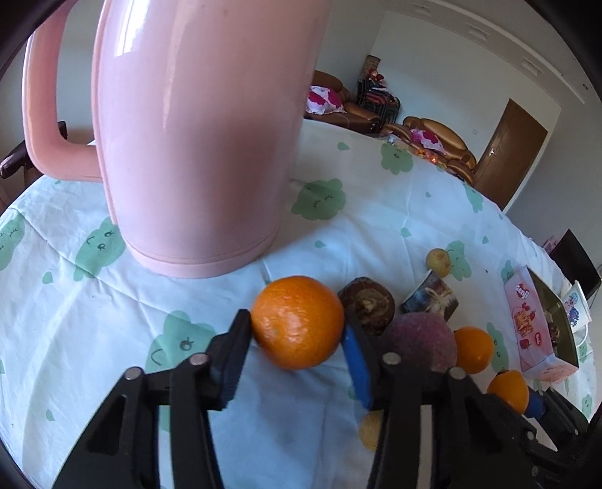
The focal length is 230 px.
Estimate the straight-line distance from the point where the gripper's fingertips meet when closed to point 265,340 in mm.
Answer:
34

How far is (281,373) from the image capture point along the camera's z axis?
0.374 feet

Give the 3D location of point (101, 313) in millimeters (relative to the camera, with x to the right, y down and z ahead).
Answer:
(-121, 35, 103)

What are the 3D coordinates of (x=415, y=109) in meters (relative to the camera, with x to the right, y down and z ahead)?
(2.143, -2.613, 3.024)

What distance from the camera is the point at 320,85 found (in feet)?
7.83

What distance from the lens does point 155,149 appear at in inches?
3.21

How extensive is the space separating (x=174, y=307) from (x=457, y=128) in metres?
4.45

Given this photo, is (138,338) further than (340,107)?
No

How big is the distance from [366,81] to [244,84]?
4.27 metres

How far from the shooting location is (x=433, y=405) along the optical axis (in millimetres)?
61

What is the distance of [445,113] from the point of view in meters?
2.73

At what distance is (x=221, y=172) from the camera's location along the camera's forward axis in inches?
4.06

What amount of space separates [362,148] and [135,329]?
0.883ft

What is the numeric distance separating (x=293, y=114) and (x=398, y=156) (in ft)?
0.60

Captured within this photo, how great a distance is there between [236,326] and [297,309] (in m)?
0.03

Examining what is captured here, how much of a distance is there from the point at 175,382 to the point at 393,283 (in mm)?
169

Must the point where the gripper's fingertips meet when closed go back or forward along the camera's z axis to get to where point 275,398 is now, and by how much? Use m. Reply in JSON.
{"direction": "back", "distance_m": 0.027}

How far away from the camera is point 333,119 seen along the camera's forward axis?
6.939 ft

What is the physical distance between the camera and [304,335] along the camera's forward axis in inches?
3.70

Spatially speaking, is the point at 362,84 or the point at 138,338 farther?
the point at 362,84

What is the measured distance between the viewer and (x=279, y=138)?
11.4cm

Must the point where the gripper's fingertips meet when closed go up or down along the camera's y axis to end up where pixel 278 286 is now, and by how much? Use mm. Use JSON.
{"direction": "up", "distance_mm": 21}

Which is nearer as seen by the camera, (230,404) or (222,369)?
(222,369)

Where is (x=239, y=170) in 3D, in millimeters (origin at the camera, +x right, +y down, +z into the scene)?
(-28, -44, 109)

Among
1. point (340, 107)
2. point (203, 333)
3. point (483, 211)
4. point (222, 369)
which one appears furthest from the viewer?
point (340, 107)

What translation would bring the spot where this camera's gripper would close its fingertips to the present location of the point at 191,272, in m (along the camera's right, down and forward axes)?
(-0.065, -0.025, 0.005)

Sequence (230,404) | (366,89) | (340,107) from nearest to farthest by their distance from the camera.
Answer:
(230,404) < (340,107) < (366,89)
